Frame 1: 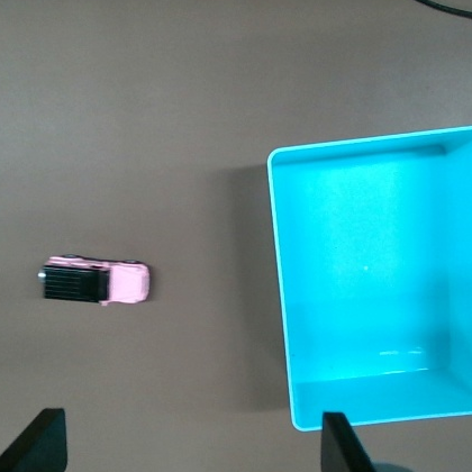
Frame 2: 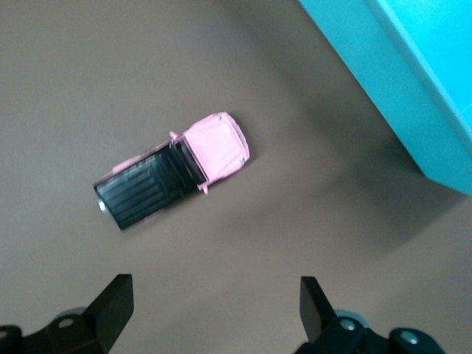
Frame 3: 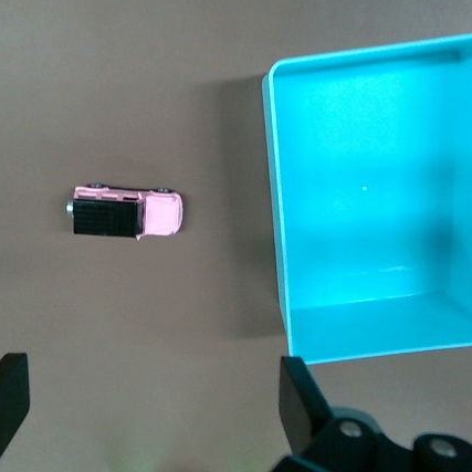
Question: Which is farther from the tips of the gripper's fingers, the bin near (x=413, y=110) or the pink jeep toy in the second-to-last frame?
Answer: bin

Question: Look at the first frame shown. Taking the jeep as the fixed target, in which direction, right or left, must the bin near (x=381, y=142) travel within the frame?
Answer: left

